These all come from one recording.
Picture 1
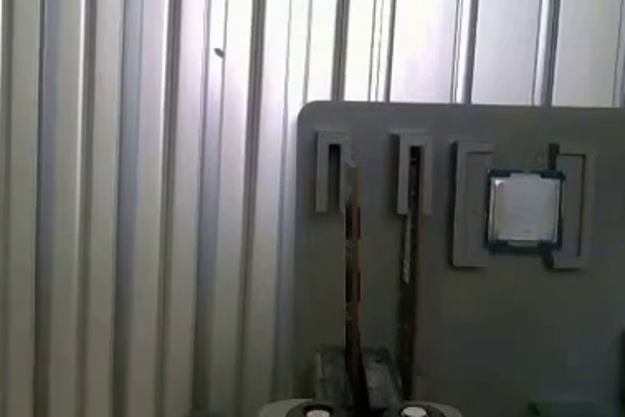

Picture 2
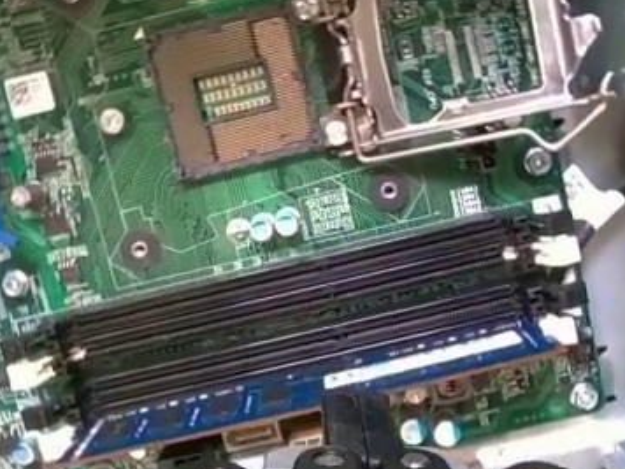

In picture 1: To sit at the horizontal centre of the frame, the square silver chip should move left.
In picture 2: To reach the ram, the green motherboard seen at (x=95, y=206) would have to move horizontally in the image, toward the right.
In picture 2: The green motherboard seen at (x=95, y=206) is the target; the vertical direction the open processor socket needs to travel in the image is down.
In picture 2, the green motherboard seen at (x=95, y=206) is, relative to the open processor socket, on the left.
